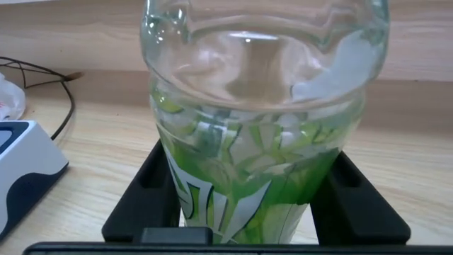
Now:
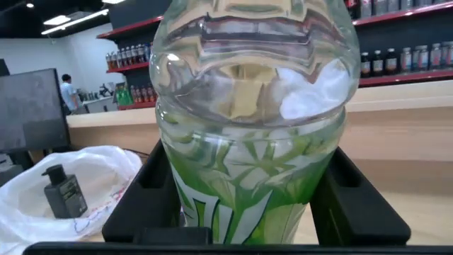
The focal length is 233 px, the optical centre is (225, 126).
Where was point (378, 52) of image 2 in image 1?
out of view
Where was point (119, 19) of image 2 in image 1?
out of view
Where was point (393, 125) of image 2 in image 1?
[432, 16]
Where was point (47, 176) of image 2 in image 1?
out of view
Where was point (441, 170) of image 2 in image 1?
out of view
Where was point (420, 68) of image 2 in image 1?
out of view
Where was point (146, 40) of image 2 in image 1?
out of view
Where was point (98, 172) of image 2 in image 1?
out of view
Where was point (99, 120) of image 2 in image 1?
out of view
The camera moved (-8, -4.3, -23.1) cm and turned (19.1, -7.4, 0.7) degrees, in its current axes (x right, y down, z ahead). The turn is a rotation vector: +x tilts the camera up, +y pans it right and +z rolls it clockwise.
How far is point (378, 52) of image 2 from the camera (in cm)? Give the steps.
Match in image 1: out of view, so can't triangulate
Depth ≈ 172.4 cm
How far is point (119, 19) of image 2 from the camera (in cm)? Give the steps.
Match in image 1: out of view, so can't triangulate
Depth ≈ 247.2 cm
